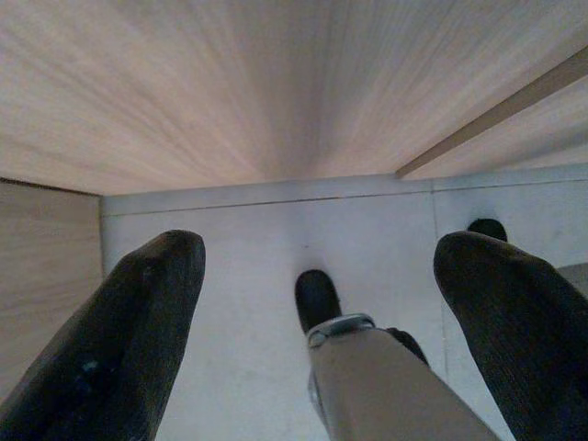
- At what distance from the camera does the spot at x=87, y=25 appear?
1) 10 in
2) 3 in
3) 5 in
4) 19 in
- 3
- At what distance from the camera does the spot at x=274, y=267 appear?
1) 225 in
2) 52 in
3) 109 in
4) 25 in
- 4
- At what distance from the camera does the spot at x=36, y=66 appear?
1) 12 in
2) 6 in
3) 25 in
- 2
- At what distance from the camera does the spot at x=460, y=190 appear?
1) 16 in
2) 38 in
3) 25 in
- 3
